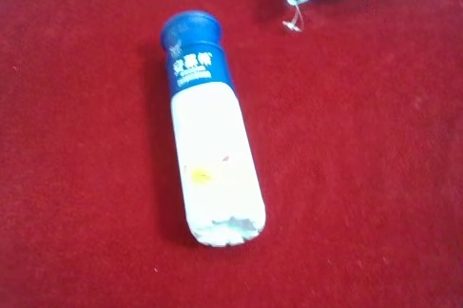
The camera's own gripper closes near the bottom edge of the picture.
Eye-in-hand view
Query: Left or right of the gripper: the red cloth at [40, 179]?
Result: Left, judging by the image.
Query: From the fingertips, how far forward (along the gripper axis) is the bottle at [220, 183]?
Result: 22.3 cm in the pointing direction.
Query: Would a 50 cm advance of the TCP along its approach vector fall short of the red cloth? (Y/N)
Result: N
